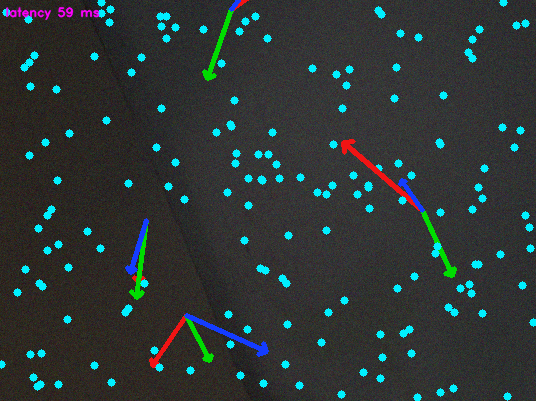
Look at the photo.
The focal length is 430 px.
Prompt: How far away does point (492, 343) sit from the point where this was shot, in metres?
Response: 0.138m.

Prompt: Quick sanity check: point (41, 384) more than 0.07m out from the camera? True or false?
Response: True.

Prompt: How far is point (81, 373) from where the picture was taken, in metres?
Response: 0.159m.

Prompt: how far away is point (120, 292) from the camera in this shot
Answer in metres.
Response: 0.154m.

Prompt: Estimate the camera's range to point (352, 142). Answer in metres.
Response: 0.140m.

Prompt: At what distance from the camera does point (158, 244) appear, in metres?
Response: 0.150m.

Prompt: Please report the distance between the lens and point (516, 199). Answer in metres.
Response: 0.135m.

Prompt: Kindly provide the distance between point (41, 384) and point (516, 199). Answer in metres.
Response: 0.175m.

